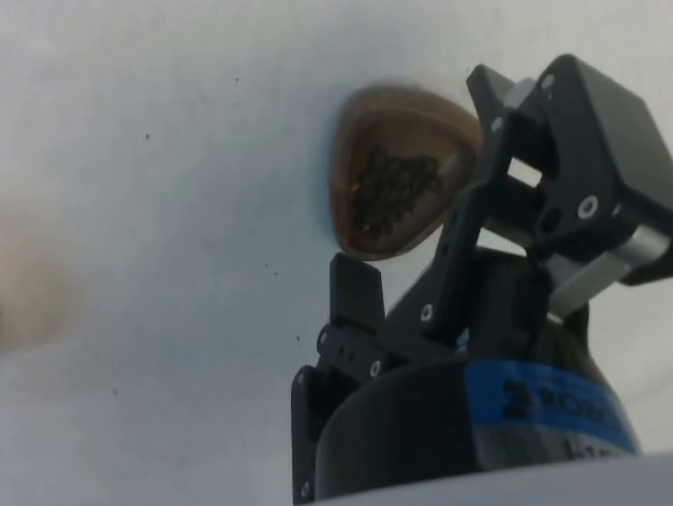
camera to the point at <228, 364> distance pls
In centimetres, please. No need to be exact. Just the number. 42
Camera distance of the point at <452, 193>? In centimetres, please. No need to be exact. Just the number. 33
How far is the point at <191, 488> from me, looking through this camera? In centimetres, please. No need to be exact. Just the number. 50
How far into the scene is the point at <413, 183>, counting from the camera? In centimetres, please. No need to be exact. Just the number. 33
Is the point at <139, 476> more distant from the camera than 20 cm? yes
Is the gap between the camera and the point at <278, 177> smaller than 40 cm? yes
